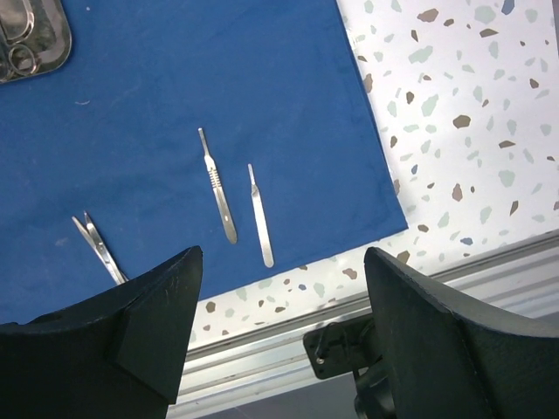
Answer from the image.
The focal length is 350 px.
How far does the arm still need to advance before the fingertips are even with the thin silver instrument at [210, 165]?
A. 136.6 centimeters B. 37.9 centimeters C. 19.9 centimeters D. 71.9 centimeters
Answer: C. 19.9 centimeters
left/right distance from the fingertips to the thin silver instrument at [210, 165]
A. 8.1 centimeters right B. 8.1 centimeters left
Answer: B. 8.1 centimeters left
